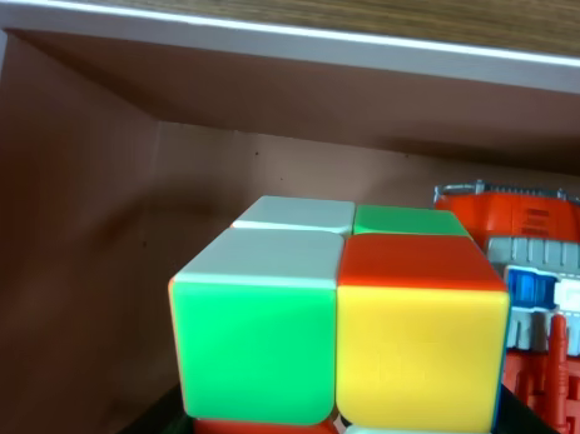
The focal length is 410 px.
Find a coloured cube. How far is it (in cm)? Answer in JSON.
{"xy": [421, 289], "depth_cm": 5.9}
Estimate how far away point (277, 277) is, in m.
0.061
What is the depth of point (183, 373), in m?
0.063
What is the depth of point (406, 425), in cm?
6.4
